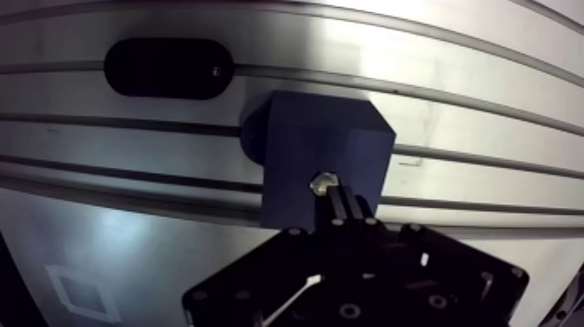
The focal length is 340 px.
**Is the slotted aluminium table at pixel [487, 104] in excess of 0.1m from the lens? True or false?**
true

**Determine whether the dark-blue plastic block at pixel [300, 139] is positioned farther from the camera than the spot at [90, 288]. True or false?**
false

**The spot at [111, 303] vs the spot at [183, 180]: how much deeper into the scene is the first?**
0.069m

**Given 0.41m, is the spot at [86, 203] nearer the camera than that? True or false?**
true

